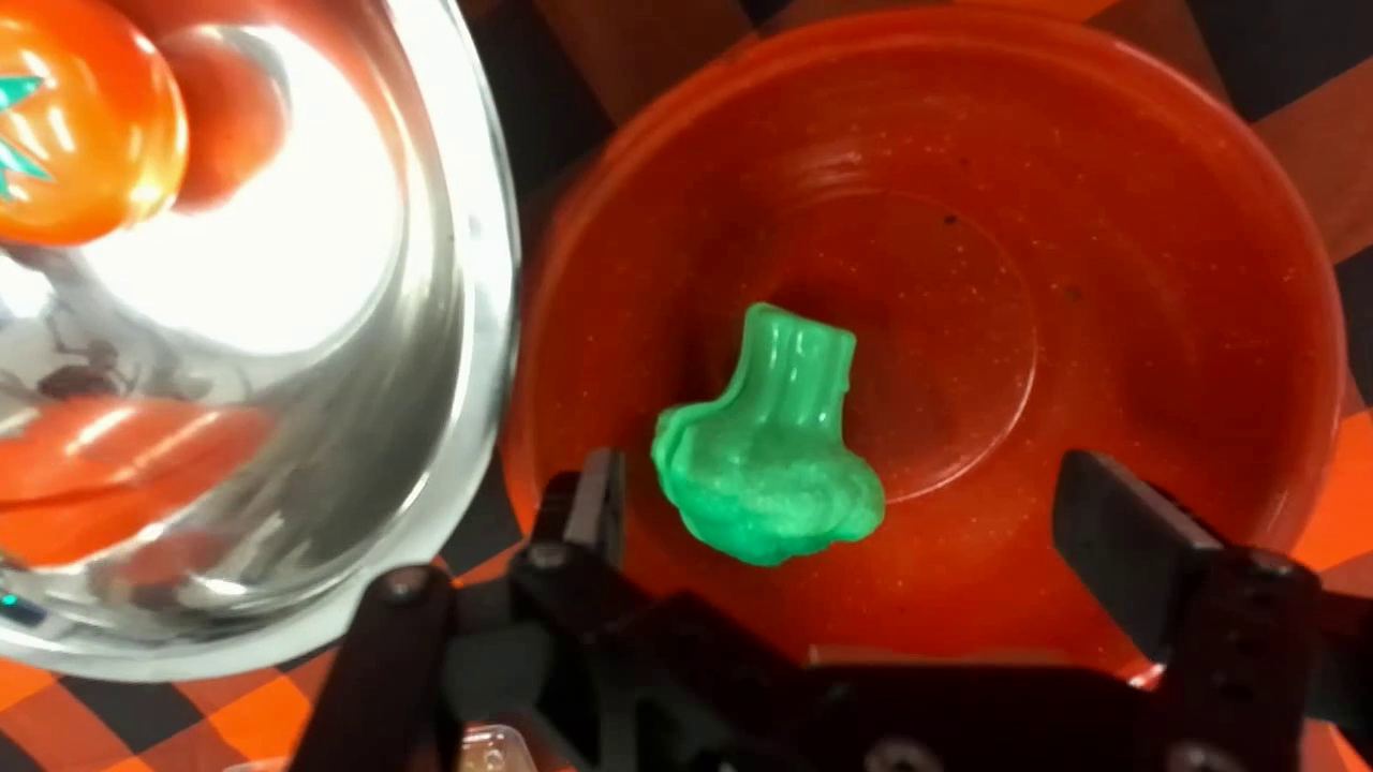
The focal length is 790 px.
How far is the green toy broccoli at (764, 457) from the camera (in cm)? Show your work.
Real size ≈ 5.3 cm
Endpoints: (742, 339), (784, 561)
Size in the image = √((784 - 742)² + (561 - 339)²) = 226 px
Depth = focal length × real size / size in the image = 790 × 5.3 / 226 = 18.5 cm
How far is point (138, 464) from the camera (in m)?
0.209
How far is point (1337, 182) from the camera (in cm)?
17.9
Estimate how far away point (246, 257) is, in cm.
21.5
